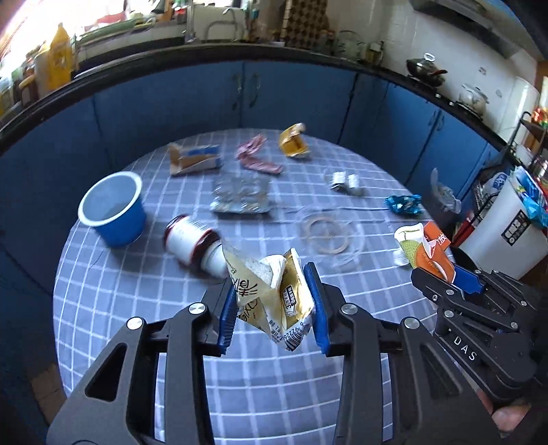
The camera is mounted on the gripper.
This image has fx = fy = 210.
Width-wise, the yellow-gold wrapper at pixel (293, 142) comes in at 4.6 cm.
From the blue cup at pixel (113, 208) to the yellow-gold wrapper at pixel (293, 142) it is 30.9 cm.
The scene depth at the yellow-gold wrapper at pixel (293, 142) is 35.9 cm.
Between the small torn box at pixel (193, 159) and the checked tablecloth at pixel (136, 308), the object deeper in the scene is the small torn box.
From the camera's viewpoint, the closer of the brown pill bottle at pixel (192, 241) and the blue cup at pixel (113, 208) is the brown pill bottle.
Of the crumpled yellow snack wrapper at pixel (272, 297) and the pink wrapper at pixel (249, 159), nearest the camera position is the crumpled yellow snack wrapper.
